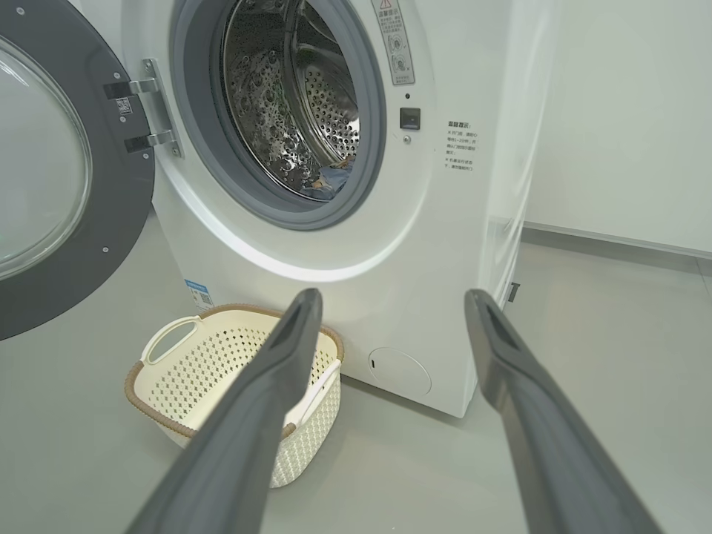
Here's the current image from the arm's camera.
In this image, the depth of the spot at pixel 76,159 is roughly 50cm.
The actual distance between the spot at pixel 210,117 and the spot at pixel 404,167 is close to 30cm.
Checking the spot at pixel 210,117 against the spot at pixel 578,222, the farther from the camera turns out to be the spot at pixel 578,222.
The spot at pixel 156,455 sits 58cm from the camera.
Relative to the camera, the spot at pixel 710,461 sits at a depth of 47cm.
Seen from the camera, the spot at pixel 397,437 lies at a depth of 57cm.
Along the camera's viewing axis, the spot at pixel 404,167 is 42cm out.
